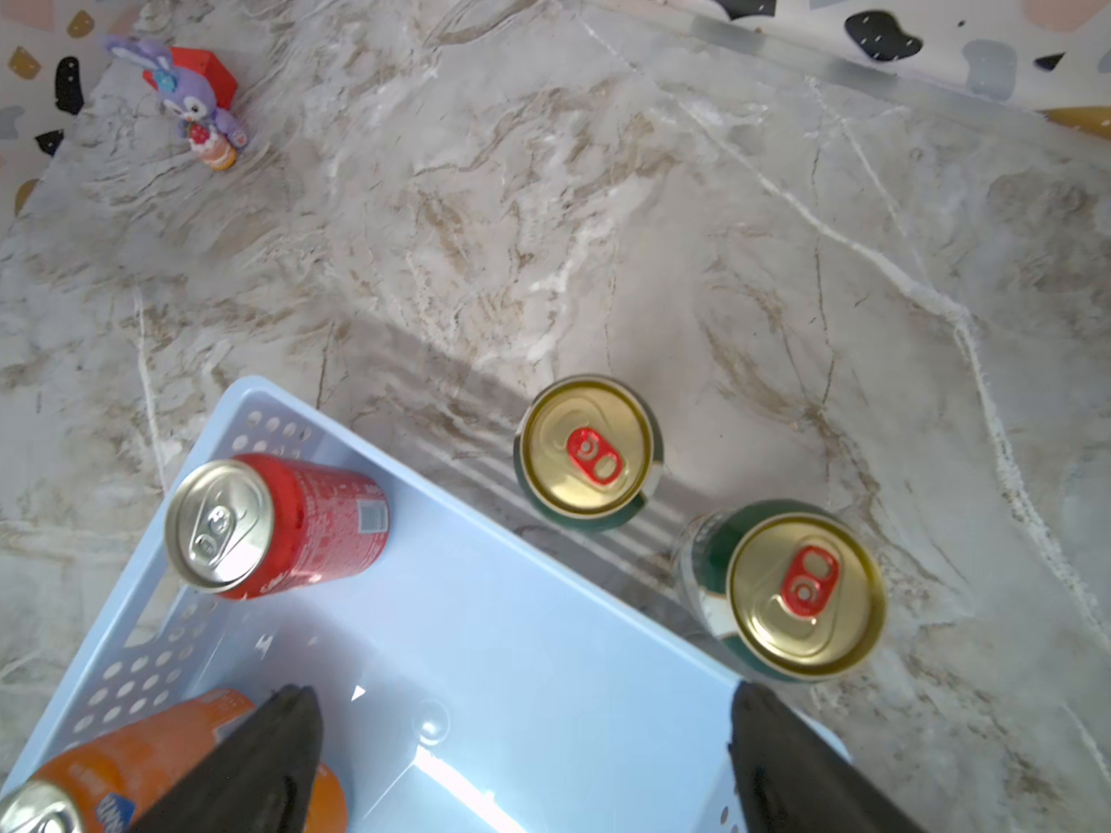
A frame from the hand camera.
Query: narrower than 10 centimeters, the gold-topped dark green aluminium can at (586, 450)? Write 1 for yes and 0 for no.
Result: 1
